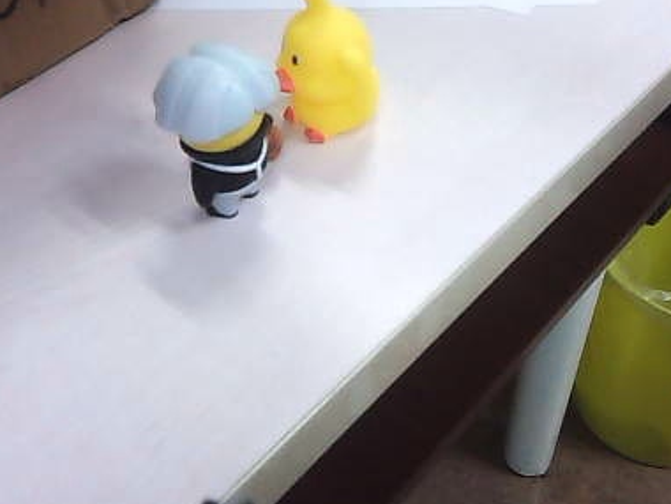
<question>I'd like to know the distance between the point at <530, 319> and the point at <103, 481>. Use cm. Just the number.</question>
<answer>21.9</answer>
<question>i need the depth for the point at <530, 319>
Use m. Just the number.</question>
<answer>0.372</answer>
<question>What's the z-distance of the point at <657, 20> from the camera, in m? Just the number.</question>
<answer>0.370</answer>
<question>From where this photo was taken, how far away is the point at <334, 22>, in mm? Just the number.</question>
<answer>289</answer>
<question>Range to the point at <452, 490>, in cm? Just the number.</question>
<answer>104.4</answer>
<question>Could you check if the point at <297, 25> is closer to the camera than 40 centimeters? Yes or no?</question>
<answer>yes</answer>
